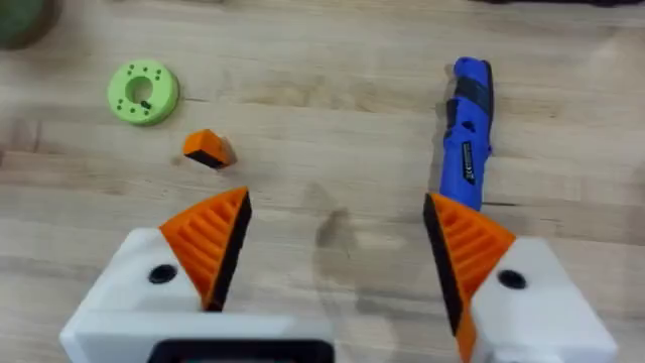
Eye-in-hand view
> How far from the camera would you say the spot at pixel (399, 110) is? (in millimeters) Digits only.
471
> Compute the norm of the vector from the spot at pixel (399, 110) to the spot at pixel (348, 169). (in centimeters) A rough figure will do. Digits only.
10
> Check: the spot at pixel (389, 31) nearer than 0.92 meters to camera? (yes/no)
yes
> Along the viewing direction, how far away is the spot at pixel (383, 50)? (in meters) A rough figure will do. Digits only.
0.49
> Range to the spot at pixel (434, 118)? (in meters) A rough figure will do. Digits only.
0.47
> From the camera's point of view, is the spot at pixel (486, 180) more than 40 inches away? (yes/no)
no
